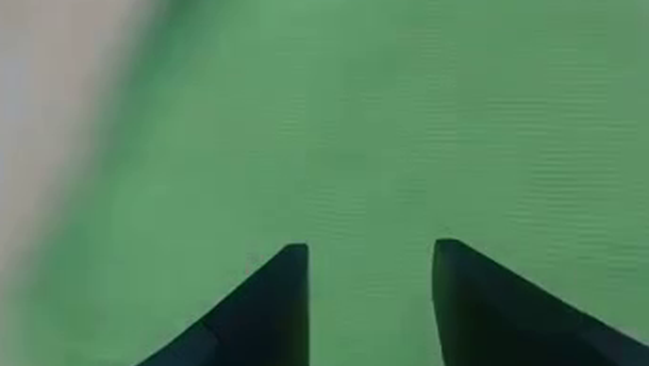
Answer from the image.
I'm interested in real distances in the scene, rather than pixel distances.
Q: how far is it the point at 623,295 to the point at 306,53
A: 13.8 centimeters
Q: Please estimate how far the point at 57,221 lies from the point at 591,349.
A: 20.7 centimeters
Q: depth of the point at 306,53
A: 23.8 centimeters
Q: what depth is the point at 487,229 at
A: 19.3 centimeters
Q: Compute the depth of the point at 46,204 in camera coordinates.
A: 23.3 centimeters
